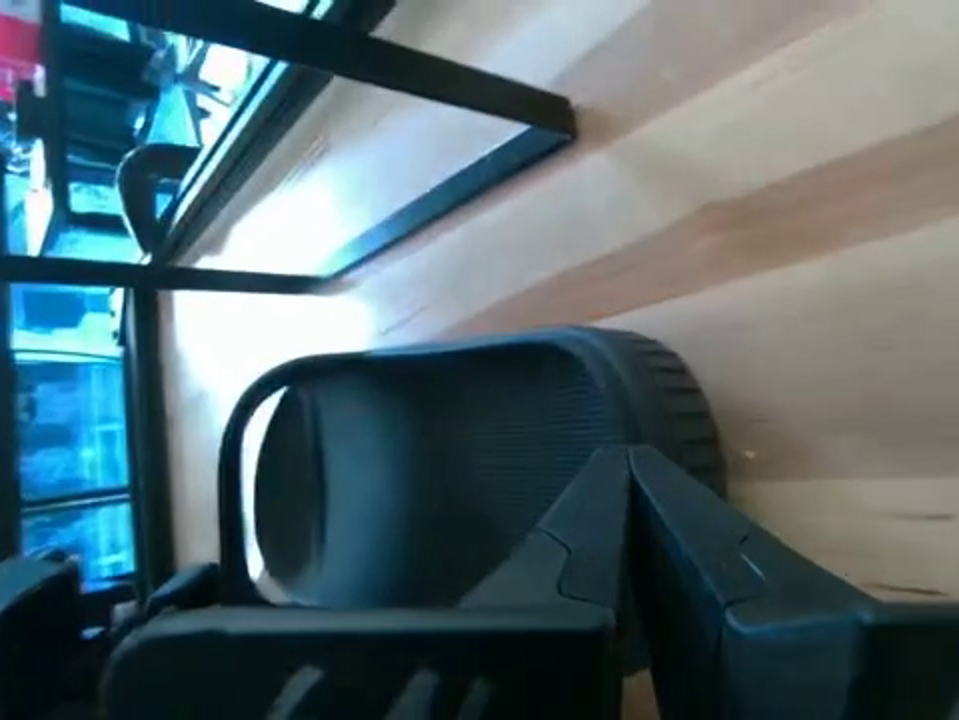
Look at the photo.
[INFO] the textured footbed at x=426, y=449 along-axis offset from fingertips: 0.091 m.
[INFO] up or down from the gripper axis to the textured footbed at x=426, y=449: Down.
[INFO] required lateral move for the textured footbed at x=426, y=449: Left.
